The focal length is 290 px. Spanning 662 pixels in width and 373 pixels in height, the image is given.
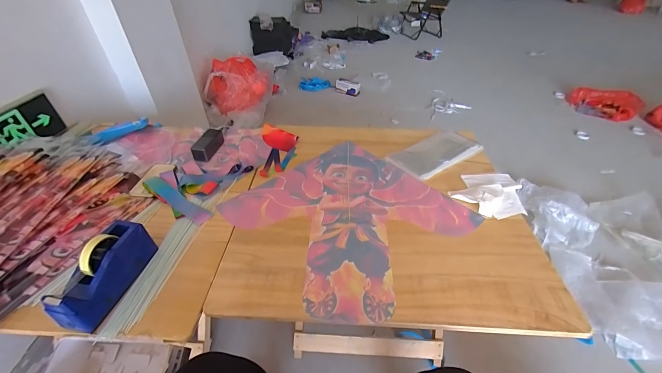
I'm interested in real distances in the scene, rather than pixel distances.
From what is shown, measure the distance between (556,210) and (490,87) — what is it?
1.463 metres

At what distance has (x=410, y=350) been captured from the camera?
0.940 m

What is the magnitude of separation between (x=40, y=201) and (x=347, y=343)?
93.4cm

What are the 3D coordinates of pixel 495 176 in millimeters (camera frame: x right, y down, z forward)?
(512, -31, 900)

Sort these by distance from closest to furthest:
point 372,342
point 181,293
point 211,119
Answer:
point 181,293
point 372,342
point 211,119

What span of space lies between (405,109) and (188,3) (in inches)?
63.88

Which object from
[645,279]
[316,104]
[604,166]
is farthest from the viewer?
[316,104]

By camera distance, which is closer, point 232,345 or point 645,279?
point 232,345

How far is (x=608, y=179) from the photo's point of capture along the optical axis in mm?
1543

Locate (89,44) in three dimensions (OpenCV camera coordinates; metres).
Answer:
(-1.080, -0.635, 1.296)

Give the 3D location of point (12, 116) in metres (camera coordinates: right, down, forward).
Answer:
(-1.000, -0.221, 0.910)

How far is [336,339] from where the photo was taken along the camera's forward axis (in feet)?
3.136

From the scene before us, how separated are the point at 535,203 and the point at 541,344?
714mm

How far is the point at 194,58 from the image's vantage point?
200.8 centimetres

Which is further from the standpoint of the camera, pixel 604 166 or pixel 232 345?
pixel 604 166

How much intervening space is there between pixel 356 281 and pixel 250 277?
23.4cm

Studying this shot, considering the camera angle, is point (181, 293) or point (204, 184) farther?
point (204, 184)

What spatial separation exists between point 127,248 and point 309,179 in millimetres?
486

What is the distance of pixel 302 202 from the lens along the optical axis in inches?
32.34

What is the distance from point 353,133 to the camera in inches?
42.84

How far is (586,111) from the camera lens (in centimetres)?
208.5

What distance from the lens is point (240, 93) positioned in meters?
2.019

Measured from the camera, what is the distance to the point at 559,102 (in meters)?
2.181
